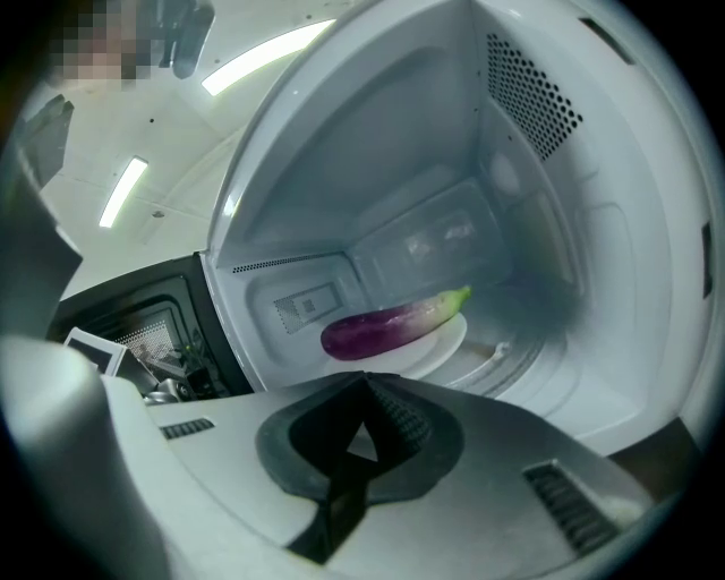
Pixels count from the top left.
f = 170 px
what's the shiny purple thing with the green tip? an eggplant
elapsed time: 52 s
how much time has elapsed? 52 s have elapsed.
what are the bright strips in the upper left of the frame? Those are ceiling lights.
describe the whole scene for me A gripper is pointed into an open microwave with a light-colored interior. Inside, a purple eggplant sits on a white plate. The open door is on the left, and there are lit ceiling lights above it.
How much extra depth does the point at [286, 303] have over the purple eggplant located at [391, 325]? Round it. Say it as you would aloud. Nine centimetres
